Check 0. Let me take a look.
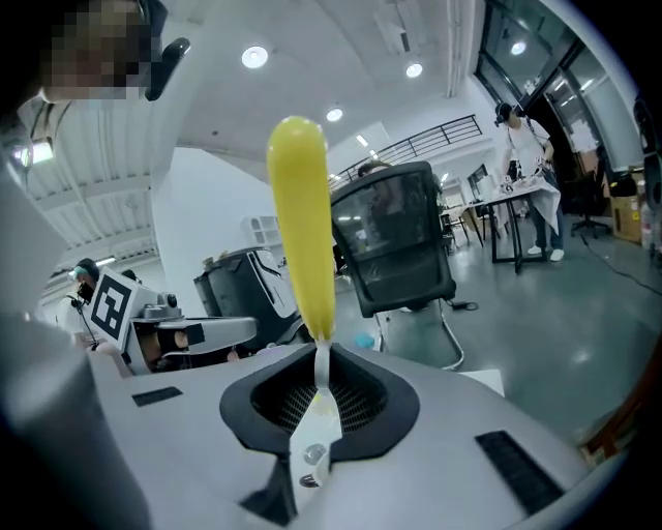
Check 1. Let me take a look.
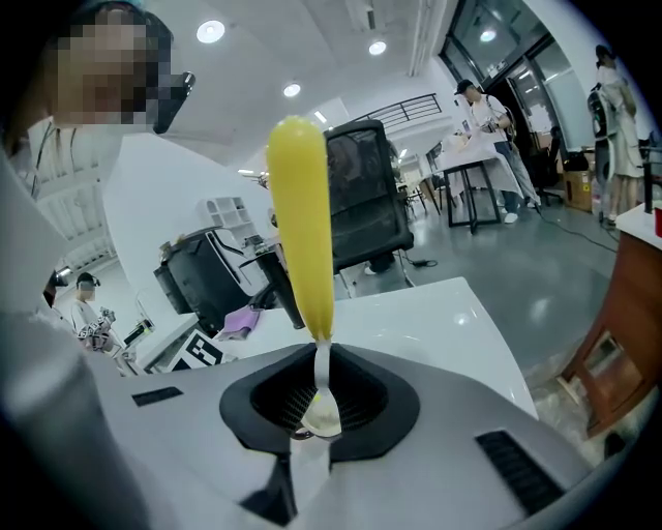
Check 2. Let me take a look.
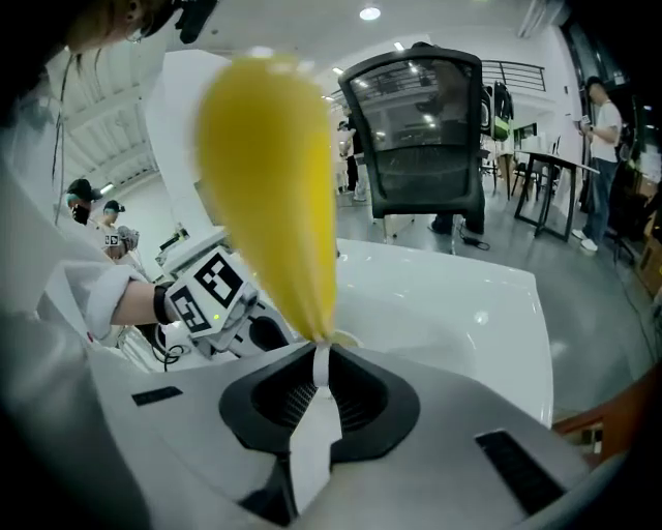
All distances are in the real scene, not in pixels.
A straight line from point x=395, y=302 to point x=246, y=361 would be 0.6 ft long.
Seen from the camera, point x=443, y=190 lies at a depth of 1.6 ft.
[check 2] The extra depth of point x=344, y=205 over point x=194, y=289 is 8.4 ft.
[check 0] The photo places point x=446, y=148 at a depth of 11.8 ft.
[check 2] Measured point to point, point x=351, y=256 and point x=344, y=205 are 8.6 ft apart.
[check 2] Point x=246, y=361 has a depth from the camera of 0.2 ft.
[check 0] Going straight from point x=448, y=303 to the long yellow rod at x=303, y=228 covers 5.1 ft.
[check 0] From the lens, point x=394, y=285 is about 2.3 ft away.
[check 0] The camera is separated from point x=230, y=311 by 4.3 ft.
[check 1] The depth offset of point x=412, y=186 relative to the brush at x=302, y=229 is 8.1 ft.
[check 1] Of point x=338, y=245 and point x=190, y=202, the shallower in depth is point x=338, y=245.
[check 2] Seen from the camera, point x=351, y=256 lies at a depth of 1.0 ft.
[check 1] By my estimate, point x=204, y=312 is 3.8 ft from the camera.
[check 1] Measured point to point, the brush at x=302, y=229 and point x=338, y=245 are 2.4 ft apart.
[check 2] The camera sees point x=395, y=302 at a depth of 0.6 ft.
